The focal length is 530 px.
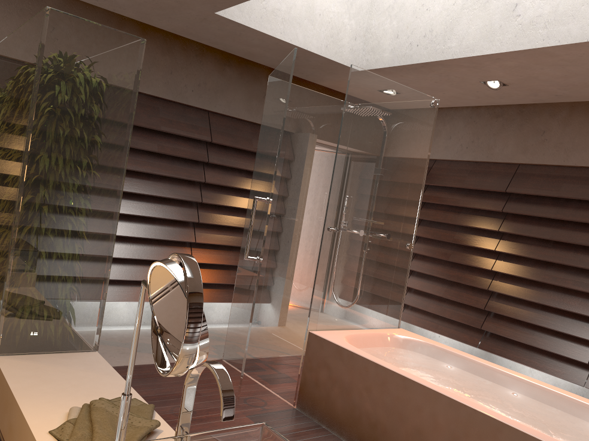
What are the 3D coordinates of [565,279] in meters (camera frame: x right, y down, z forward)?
(2.31, 0.51, 4.54)

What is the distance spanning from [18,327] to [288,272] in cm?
268

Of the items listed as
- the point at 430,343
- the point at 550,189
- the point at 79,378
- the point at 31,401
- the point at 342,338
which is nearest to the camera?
the point at 31,401

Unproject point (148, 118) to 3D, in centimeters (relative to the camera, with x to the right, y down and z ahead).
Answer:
(-125, -88, 455)

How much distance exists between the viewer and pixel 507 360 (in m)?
5.02

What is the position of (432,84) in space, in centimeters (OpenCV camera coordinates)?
(121, -119, 464)

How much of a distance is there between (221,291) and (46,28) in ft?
12.2

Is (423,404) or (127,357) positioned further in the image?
(127,357)

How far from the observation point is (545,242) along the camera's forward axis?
4765 mm

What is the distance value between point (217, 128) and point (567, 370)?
3.72 meters

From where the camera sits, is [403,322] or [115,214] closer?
[115,214]

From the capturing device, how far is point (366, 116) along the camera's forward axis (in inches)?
136

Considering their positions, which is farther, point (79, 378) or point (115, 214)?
point (115, 214)

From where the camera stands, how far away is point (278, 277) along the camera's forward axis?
4.30 meters

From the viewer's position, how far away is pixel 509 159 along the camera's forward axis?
201 inches

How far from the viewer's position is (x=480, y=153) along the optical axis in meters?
5.36

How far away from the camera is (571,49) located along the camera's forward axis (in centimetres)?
328

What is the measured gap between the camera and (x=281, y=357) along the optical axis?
4386mm

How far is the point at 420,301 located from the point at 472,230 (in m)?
0.95

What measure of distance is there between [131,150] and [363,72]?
220 cm

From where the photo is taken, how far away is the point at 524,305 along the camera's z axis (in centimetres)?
484

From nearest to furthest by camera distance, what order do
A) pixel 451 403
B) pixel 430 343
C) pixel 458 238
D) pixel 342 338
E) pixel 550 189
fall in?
pixel 451 403
pixel 342 338
pixel 430 343
pixel 550 189
pixel 458 238

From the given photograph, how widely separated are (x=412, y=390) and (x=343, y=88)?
344 cm
